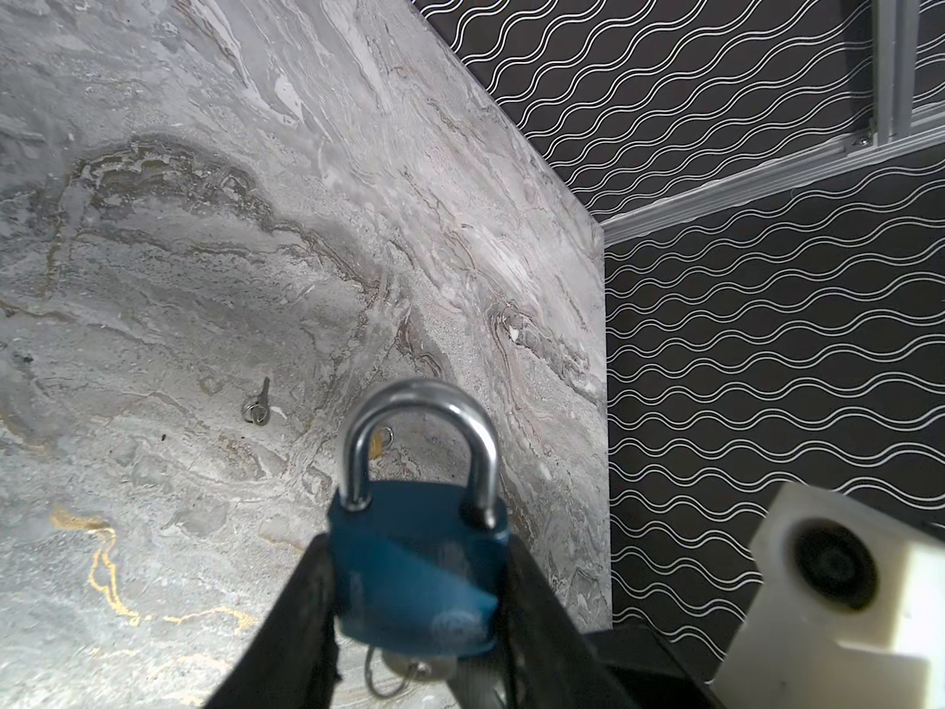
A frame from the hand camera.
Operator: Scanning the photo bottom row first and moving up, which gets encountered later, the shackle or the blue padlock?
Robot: the shackle
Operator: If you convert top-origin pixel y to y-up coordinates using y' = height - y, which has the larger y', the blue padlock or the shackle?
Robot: the shackle
